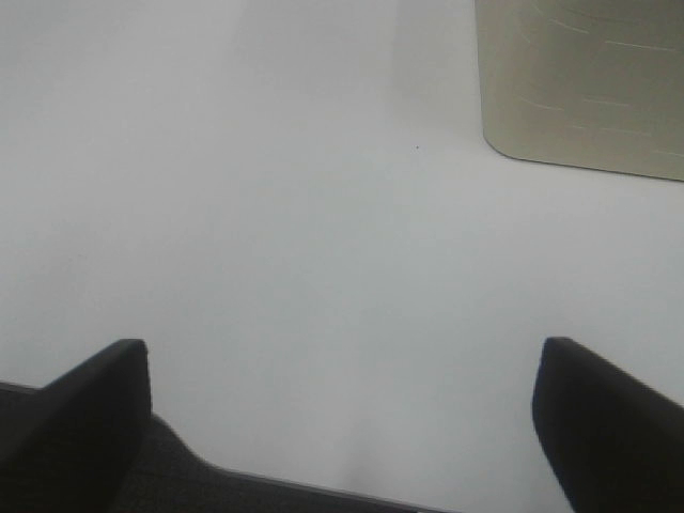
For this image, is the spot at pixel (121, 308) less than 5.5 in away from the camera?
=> Nope
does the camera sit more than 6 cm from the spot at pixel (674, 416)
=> Yep
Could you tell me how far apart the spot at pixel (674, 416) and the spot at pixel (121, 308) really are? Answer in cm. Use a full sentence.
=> The distance separating the spot at pixel (674, 416) and the spot at pixel (121, 308) is roughly 32.7 cm.
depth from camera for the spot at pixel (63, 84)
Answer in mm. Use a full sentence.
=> The distance between the lens and the spot at pixel (63, 84) is 455 mm.
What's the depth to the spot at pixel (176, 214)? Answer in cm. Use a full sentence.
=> The spot at pixel (176, 214) has a depth from the camera of 38.6 cm.
